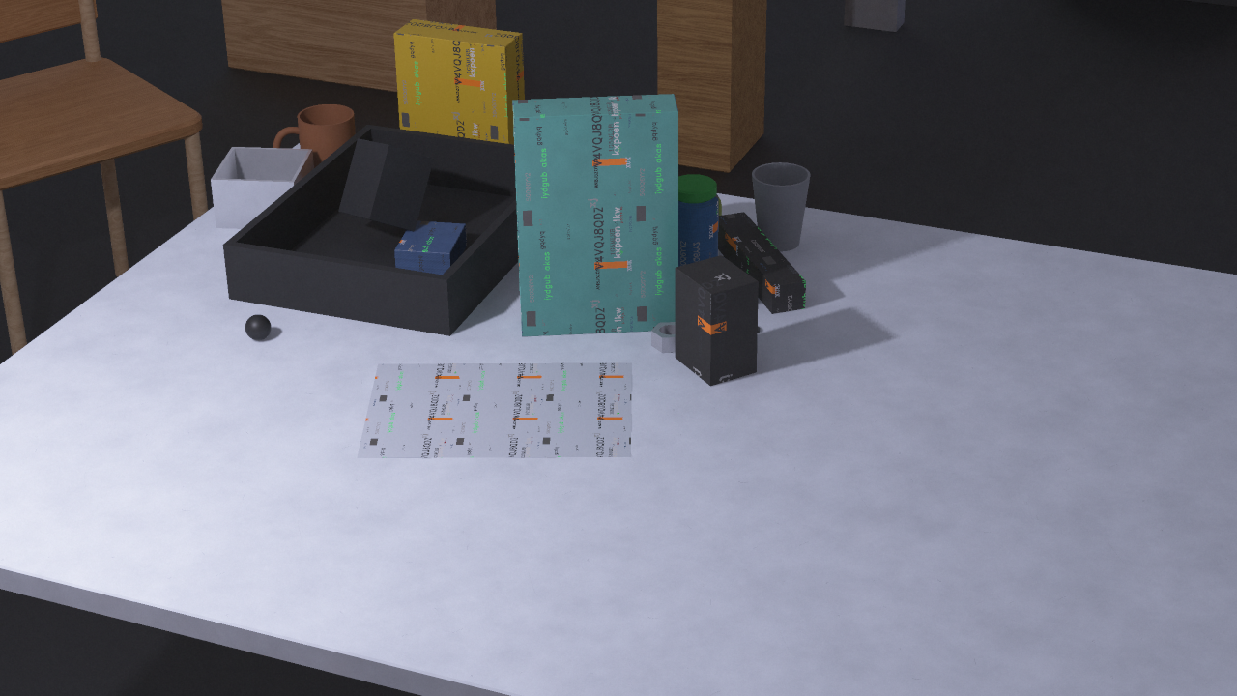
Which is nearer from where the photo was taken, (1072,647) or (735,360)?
(1072,647)

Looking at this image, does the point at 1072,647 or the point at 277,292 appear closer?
the point at 1072,647

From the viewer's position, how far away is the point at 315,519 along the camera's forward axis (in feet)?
7.300

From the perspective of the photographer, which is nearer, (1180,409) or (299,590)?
(299,590)

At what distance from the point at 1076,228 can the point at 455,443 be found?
2429 millimetres

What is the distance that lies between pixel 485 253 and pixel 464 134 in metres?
0.363

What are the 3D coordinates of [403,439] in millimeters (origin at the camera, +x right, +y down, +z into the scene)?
(-236, 100, 2364)

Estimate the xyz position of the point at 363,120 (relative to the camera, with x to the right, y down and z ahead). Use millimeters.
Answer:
(-596, -533, 5035)

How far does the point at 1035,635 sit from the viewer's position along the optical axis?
2034mm

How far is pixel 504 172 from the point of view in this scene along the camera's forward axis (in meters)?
2.903

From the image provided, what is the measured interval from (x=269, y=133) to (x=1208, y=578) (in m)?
3.257

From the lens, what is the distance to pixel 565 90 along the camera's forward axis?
518.6 centimetres

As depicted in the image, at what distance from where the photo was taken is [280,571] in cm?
214.2

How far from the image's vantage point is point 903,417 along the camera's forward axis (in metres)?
2.394

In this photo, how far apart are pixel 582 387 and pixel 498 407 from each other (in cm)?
10.4

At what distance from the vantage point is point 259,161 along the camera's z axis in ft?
9.545

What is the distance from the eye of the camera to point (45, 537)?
86.64 inches
